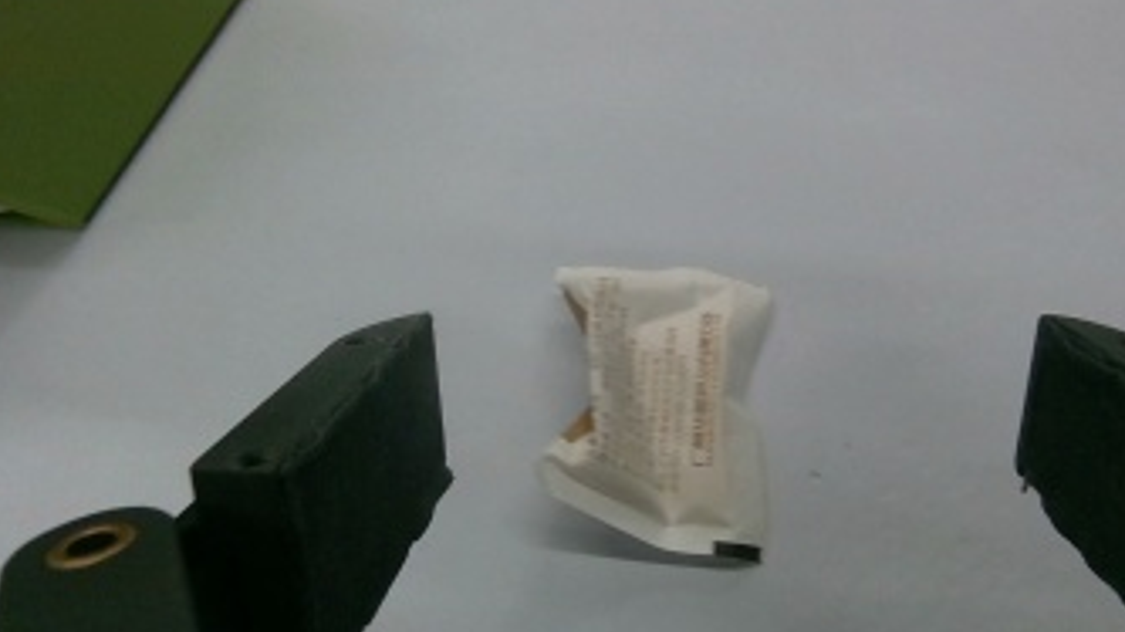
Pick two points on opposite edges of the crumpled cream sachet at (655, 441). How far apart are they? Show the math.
Physical size ≈ 6.0 cm
Opposite edges: (652, 546), (660, 272)
Size in pixels = √((660 − 652)² + (546 − 272)²) = 274 px
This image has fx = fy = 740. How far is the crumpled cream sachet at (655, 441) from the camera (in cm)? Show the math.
Distance from the camera = focal length × physical size / size in pixels = 740 × 6.0 / 274 = 16.2 cm
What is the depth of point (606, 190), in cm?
19.9
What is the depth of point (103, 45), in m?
0.197
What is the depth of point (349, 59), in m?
0.234
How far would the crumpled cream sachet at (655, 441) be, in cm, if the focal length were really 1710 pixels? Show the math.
Distance from the camera = focal length × physical size / size in pixels = 1710 × 6.0 / 274 = 37.4 cm
